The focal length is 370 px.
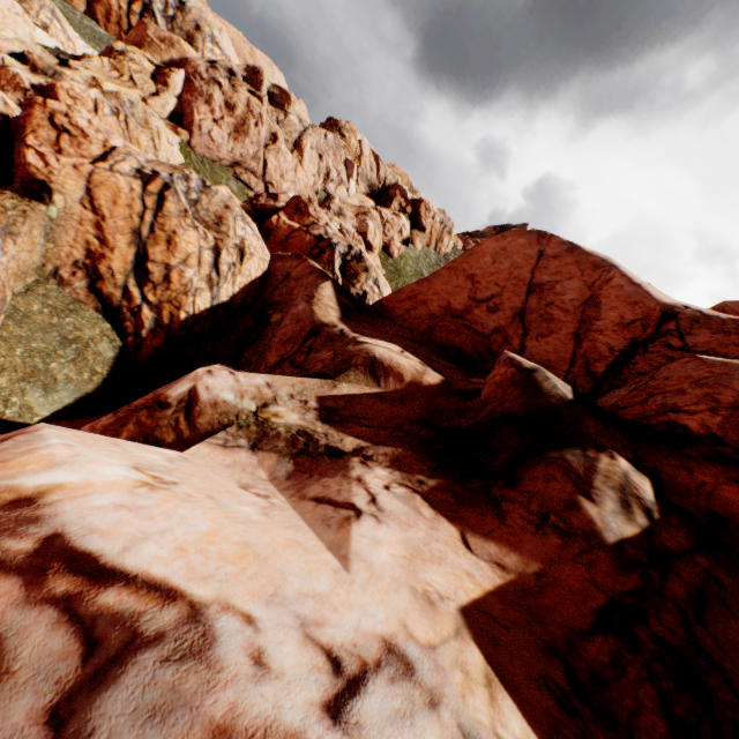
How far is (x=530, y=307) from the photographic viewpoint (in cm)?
2145

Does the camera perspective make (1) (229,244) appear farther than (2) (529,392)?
Yes

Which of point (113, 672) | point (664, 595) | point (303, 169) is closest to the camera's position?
point (113, 672)

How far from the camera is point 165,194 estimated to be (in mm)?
17484

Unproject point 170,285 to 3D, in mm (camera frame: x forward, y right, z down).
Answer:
(17422, -9391, -3947)

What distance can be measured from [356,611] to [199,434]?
6.64 metres

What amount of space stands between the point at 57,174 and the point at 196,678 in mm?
20007

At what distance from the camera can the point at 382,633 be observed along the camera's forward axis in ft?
13.6

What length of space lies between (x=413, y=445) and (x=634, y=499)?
5.00m

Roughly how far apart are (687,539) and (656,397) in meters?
5.38

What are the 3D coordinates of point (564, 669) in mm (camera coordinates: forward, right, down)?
(4777, 2516, 3874)

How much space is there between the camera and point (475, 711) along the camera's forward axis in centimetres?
362

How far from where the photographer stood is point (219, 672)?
2.98 m

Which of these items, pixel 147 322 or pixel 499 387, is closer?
pixel 499 387

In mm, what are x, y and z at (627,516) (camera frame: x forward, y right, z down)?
(7316, 5110, 2915)

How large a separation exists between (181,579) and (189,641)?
70 centimetres

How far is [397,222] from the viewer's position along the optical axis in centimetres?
5016

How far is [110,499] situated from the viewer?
4371mm

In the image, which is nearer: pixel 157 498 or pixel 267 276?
pixel 157 498

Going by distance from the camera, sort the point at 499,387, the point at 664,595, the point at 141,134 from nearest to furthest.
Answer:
the point at 664,595, the point at 499,387, the point at 141,134

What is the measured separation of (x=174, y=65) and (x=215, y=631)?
39600 millimetres

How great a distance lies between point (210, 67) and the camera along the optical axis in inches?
1179

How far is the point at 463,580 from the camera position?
5.77 metres
